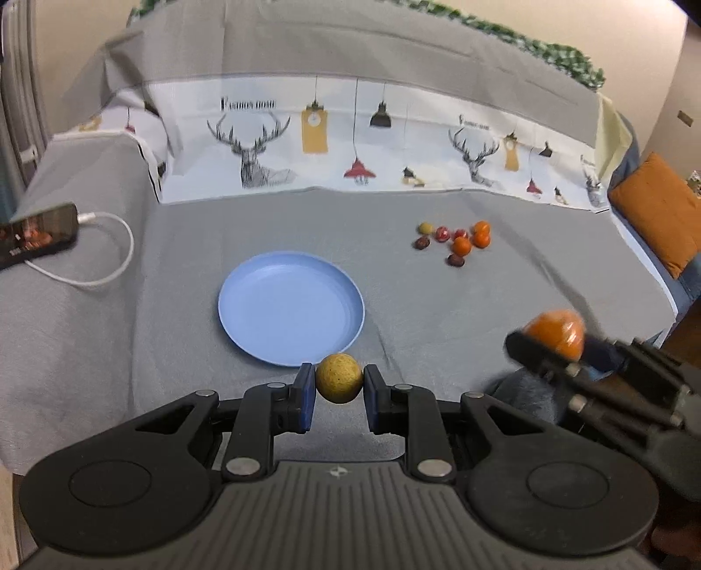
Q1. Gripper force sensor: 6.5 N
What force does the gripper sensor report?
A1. The gripper force sensor reports 6.5 N.

Q2. Which sits in front relative to the camera, the grey cloth seen at (482,298) or the blue plate seen at (246,307)?
A2. The blue plate, I think.

Q3. i need the depth for the surface at (551,431)
Answer in meters.
A3. It's about 0.07 metres away.

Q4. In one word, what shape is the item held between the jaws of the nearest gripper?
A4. Round

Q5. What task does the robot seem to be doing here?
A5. It seems to be moving small round fruit-like items, perhaps onto the plate.

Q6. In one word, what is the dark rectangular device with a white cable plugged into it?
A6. Phone

Q7. Quick sanity check: the surface at (567,361) more than 0.08 metres out from the camera?
A7. Yep

